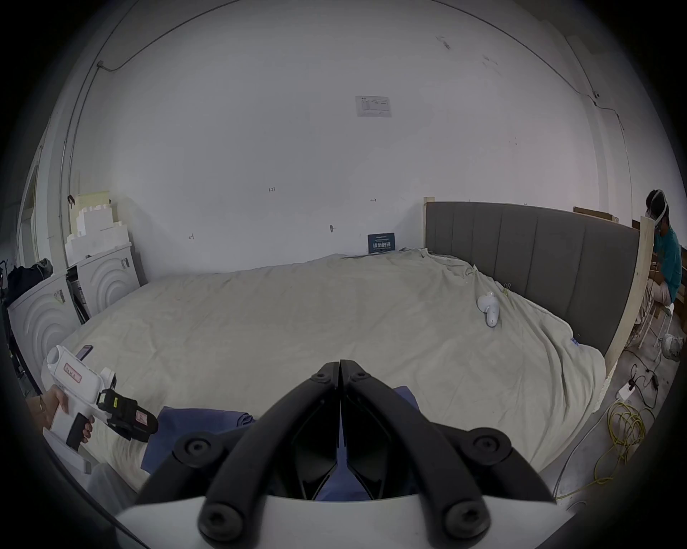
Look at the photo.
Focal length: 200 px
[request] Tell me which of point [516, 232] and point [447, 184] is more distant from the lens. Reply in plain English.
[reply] Farther: point [447, 184]
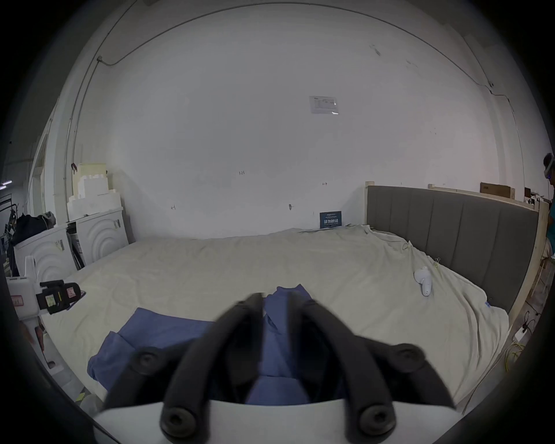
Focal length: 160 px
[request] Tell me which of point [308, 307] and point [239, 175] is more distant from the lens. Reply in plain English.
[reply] Farther: point [239, 175]
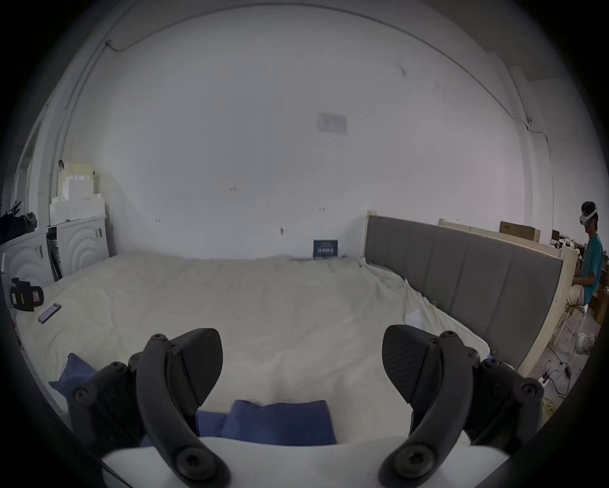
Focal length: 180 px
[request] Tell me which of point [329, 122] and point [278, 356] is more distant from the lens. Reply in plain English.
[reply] Farther: point [329, 122]
